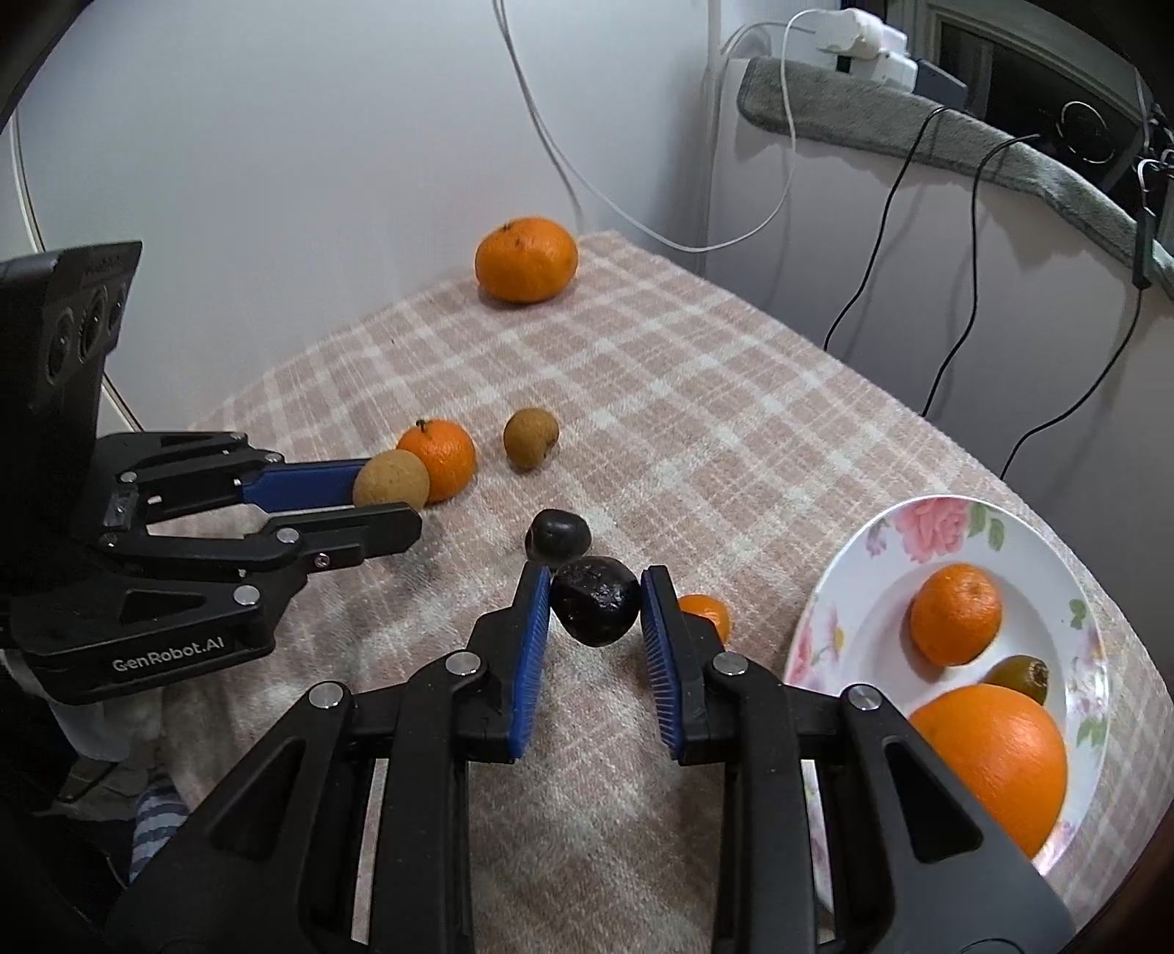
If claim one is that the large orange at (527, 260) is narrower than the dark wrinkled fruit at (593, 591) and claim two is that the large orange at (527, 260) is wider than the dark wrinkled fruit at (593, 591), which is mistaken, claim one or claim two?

Claim one

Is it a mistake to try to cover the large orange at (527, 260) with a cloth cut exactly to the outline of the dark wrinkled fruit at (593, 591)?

Yes

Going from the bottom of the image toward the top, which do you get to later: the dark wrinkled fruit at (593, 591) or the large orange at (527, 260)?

The large orange

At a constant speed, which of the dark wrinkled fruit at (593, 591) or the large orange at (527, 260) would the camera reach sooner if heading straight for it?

The dark wrinkled fruit

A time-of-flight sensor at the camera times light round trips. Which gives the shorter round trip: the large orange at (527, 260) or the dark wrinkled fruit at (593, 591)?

The dark wrinkled fruit

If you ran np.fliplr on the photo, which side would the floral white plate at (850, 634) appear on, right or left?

Left

